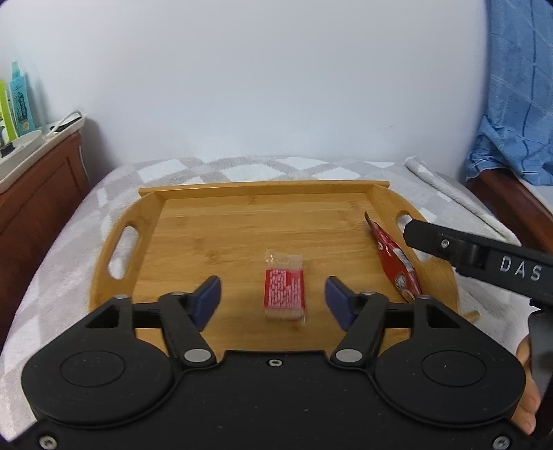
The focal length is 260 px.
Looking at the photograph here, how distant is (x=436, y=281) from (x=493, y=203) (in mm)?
426

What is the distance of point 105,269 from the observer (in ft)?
0.702

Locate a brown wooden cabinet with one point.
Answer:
(38,208)

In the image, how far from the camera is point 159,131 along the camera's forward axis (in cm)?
49.9

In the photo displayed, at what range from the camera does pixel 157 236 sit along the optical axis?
293 millimetres

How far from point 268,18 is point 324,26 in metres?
0.106

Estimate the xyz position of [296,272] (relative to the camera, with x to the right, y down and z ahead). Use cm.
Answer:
(2.0, 5.2, 24.8)

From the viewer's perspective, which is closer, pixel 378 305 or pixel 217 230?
pixel 378 305

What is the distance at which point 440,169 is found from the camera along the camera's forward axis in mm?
593

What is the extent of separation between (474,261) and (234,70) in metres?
0.488

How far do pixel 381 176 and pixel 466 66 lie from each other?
1.244ft

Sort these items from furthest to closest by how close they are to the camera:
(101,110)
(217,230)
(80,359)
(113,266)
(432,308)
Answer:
(101,110) > (217,230) > (113,266) > (432,308) > (80,359)

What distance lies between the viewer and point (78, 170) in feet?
1.377

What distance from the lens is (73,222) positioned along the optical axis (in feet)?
1.136

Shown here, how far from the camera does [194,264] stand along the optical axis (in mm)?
262

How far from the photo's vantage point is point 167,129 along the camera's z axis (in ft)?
1.637

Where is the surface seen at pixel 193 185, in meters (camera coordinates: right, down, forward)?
(-0.117, -0.048, 0.355)

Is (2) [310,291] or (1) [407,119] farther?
(1) [407,119]
